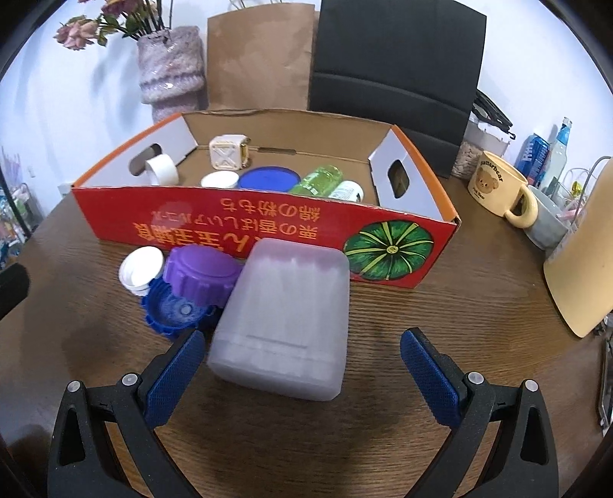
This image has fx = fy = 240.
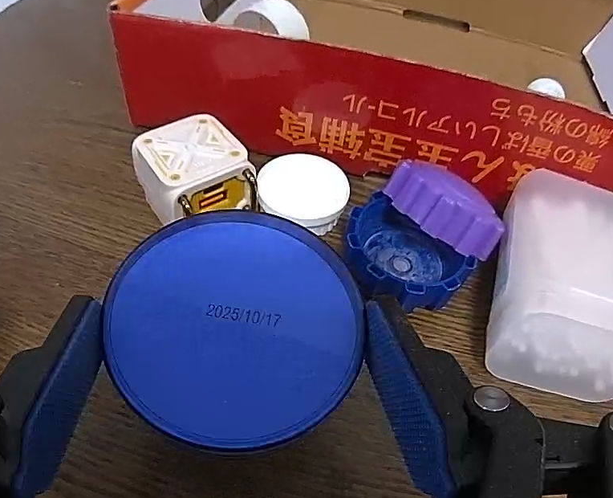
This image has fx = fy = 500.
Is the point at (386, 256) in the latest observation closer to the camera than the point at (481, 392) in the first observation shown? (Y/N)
N

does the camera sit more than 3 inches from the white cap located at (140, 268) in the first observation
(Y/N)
Y

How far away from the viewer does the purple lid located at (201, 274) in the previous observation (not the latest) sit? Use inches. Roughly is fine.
5 inches

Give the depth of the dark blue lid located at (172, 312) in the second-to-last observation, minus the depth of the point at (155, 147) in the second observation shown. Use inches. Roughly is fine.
-2 inches

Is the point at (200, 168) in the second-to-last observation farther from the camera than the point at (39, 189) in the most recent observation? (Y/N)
Y

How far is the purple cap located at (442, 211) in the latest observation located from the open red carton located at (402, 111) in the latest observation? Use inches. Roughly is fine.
2 inches

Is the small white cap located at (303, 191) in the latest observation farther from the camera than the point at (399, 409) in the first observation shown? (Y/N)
Y

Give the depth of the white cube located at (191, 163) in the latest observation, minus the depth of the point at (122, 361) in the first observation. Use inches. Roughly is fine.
3 inches

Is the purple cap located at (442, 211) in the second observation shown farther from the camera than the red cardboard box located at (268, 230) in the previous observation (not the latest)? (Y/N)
Y

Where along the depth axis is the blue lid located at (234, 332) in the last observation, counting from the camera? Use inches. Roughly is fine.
5 inches

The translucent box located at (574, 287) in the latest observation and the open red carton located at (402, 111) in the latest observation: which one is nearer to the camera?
the translucent box

